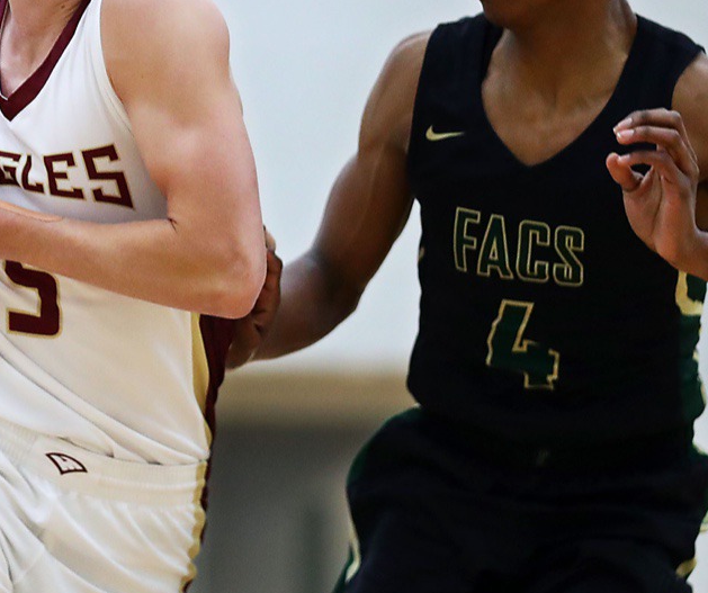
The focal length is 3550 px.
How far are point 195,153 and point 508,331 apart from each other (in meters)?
1.18

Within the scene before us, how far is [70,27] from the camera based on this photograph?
250 inches

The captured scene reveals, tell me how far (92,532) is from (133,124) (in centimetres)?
78

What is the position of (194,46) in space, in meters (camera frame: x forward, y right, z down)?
(6.03, -0.27, -0.42)

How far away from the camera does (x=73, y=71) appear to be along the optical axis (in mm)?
6295

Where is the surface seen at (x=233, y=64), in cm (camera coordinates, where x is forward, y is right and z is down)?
(1959, -66, -128)

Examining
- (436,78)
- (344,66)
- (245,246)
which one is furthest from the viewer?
(344,66)

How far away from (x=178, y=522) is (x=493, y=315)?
2.60ft

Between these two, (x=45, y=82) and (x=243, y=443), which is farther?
(x=243, y=443)

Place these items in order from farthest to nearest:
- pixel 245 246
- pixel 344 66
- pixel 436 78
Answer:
pixel 344 66
pixel 436 78
pixel 245 246

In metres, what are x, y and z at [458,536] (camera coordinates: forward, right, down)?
(6.93, 0.20, 0.47)

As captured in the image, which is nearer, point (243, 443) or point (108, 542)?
point (108, 542)

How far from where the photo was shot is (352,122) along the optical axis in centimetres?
1936

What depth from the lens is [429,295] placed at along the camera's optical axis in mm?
7180

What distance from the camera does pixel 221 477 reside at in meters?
21.4

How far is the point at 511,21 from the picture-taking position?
22.7 feet

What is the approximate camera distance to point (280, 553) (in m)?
21.3

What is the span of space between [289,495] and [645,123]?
15.3 metres

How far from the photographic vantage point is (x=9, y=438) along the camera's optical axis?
6390mm

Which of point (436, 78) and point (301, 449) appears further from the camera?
point (301, 449)

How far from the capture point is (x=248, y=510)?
21.3 m

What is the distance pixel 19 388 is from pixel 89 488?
221 mm

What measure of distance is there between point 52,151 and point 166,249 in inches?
18.7
